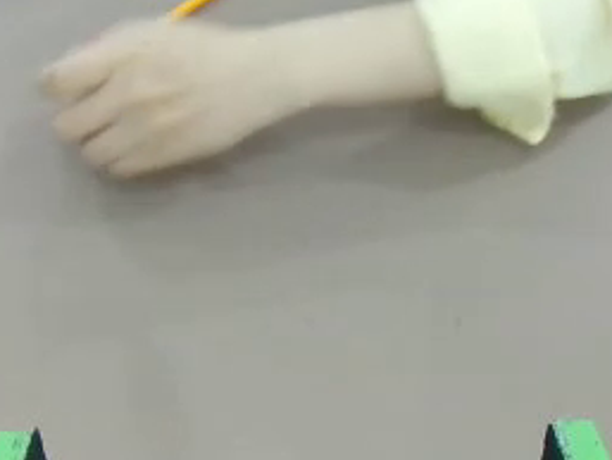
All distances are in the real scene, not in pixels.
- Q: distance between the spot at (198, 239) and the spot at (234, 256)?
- 24 millimetres
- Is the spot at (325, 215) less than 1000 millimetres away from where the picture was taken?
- Yes
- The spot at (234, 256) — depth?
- 511 millimetres
